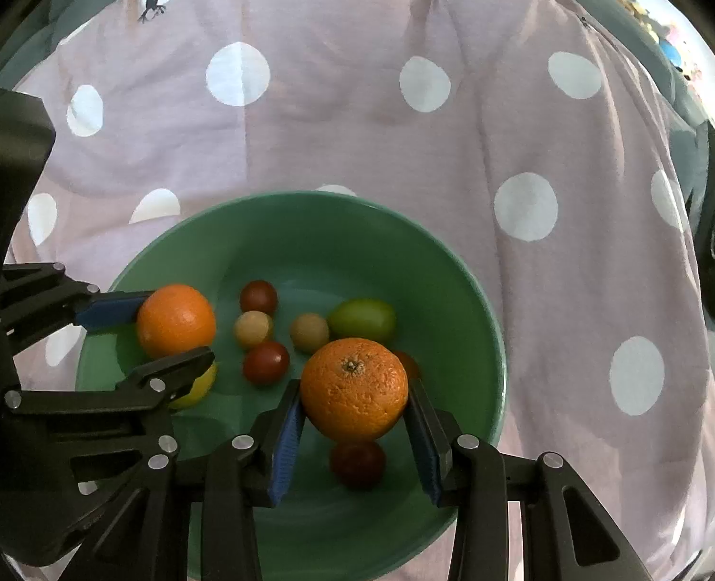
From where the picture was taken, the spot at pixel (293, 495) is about 0.132 m away.
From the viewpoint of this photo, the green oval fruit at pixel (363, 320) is 0.178 m away.
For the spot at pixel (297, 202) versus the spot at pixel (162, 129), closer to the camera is the spot at pixel (297, 202).
